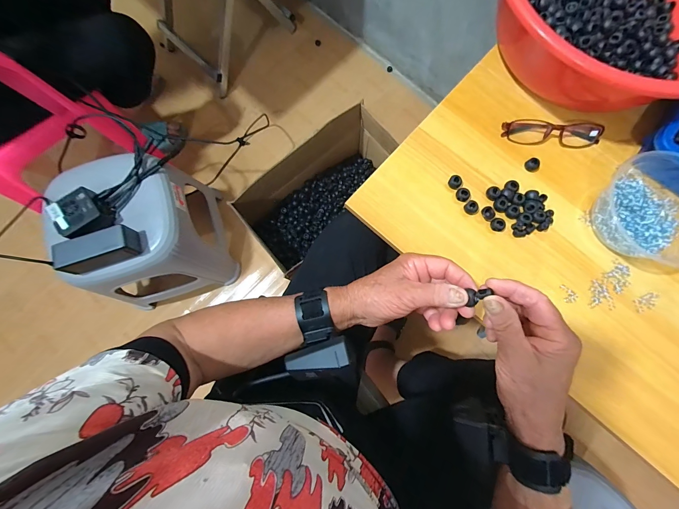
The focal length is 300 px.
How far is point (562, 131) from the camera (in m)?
0.412
